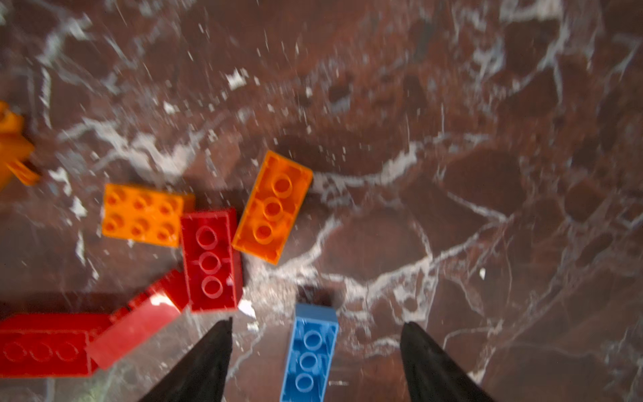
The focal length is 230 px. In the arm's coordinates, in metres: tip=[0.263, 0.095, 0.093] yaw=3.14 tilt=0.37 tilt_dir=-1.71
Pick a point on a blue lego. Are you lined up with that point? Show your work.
Blue lego: pixel (315, 330)
Spot straight below the gripper: (304, 259)
Error right in the image ≈ 0.007 m
Error up in the image ≈ -0.043 m
Image right, in the arm's axes = (cos(yaw), sin(yaw)) = (cos(3.14), sin(3.14)) = (-1.000, 0.002)
Image up, in the arm's axes = (-sin(yaw), cos(yaw)) = (-0.002, -1.000)
Move = error right * image right + error up * image up = 0.007 * (-1.000, 0.002) + (-0.043) * (-0.002, -1.000) = (-0.007, 0.043) m
Goal = tip + move = (0.263, 0.095) + (-0.007, 0.043) = (0.256, 0.138) m
Length of the move = sqrt((-0.007)^2 + 0.043^2) = 0.044 m
Lined up (within 0.02 m)? 0.044 >= 0.02, so no
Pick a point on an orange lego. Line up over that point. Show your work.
Orange lego: pixel (284, 179)
Spot straight below the gripper: (304, 259)
Error right in the image ≈ -0.014 m
Error up in the image ≈ 0.059 m
Image right, in the arm's axes = (cos(yaw), sin(yaw)) = (cos(3.14), sin(3.14)) = (-1.000, 0.002)
Image up, in the arm's axes = (-sin(yaw), cos(yaw)) = (-0.002, -1.000)
Move = error right * image right + error up * image up = -0.014 * (-1.000, 0.002) + 0.059 * (-0.002, -1.000) = (0.014, -0.059) m
Goal = tip + move = (0.263, 0.095) + (0.014, -0.059) = (0.277, 0.036) m
Length of the move = sqrt(0.014^2 + (-0.059)^2) = 0.061 m
Lined up before moving (within 0.02 m)? 0.061 >= 0.02, so no
